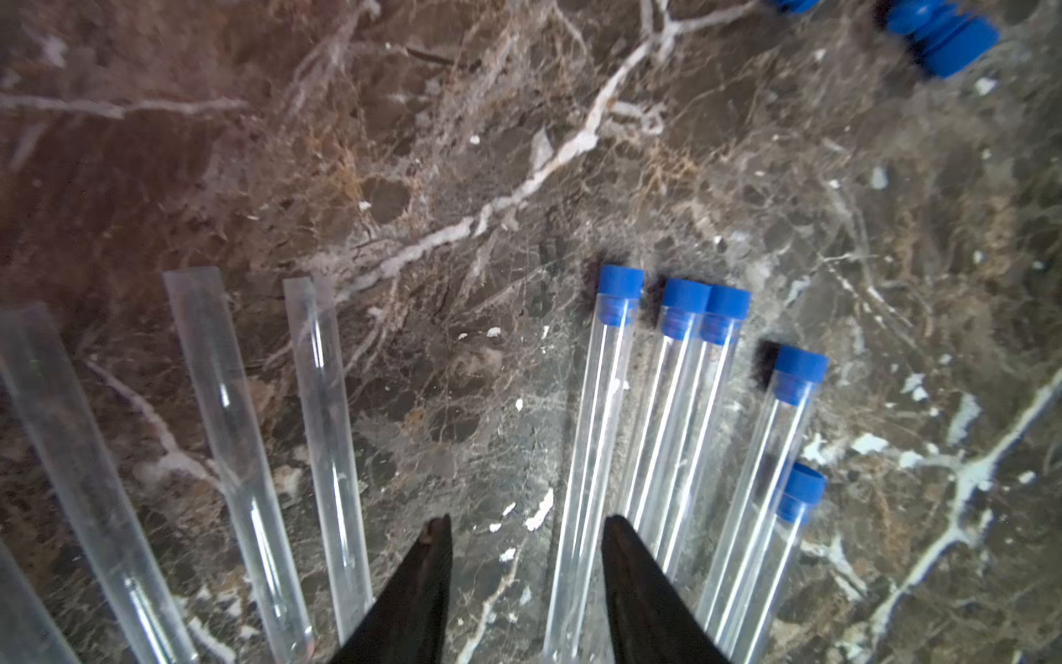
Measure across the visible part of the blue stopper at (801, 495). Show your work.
True span ~ 2.1 cm
Endpoints: (792, 522), (811, 469)
Span in pixels = sqrt((811 - 792)**2 + (522 - 469)**2) = 56 px
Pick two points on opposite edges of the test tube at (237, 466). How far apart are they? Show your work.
True span ~ 2.0 cm
Endpoints: (217, 471), (266, 459)
Span in pixels = sqrt((266 - 217)**2 + (471 - 459)**2) = 50 px
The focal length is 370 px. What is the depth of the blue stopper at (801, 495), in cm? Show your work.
Distance = focal length * true span / span in pixels = 370 * 2.1 / 56 = 13.9 cm
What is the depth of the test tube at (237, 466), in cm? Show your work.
Distance = focal length * true span / span in pixels = 370 * 2.0 / 50 = 14.8 cm
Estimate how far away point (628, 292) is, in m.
0.133
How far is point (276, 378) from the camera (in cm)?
14.3
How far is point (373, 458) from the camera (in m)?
0.148
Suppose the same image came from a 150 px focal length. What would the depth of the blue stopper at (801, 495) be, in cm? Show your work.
Distance = focal length * true span / span in pixels = 150 * 2.1 / 56 = 5.6 cm
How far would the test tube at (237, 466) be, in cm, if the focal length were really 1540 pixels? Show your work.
Distance = focal length * true span / span in pixels = 1540 * 2.0 / 50 = 61.6 cm
